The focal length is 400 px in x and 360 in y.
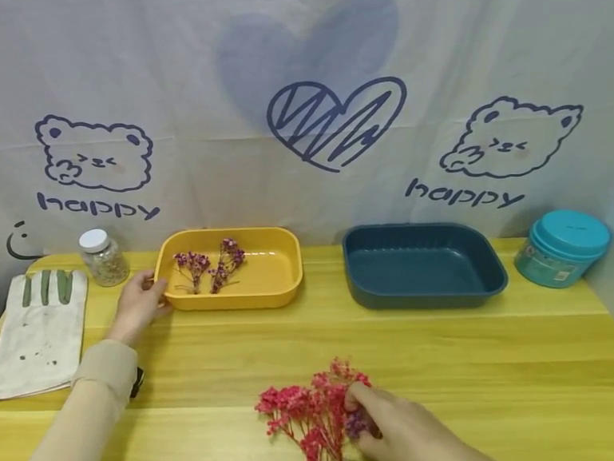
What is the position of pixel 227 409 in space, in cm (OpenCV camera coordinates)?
(-11.1, 27.7, 56.3)

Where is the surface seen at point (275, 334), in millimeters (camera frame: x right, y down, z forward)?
(-52, 185, 656)

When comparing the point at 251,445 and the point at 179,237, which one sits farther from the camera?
the point at 179,237

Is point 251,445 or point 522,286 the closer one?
point 251,445

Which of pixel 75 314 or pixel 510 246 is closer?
pixel 75 314

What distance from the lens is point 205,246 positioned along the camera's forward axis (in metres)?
0.787

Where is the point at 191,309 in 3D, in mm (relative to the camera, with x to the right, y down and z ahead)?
(-195, 148, 664)

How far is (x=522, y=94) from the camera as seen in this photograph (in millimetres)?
577

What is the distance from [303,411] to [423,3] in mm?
569

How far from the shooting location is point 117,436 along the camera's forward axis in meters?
0.524

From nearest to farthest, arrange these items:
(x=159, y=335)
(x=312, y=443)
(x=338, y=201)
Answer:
1. (x=312, y=443)
2. (x=159, y=335)
3. (x=338, y=201)

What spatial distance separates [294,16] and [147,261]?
1.808ft

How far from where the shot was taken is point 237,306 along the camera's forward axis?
2.211ft

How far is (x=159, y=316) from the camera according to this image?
25.65 inches

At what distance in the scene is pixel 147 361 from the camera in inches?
23.72

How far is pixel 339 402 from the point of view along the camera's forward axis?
0.545m

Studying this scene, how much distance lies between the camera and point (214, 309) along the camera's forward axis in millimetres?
669

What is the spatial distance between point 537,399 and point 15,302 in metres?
0.829

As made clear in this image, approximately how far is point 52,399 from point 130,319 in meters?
0.190

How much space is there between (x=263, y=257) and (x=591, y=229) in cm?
52.5

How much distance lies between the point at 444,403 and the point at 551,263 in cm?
30.9

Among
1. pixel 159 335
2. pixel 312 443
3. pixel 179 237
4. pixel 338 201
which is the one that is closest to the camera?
pixel 312 443

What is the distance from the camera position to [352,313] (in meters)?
0.684
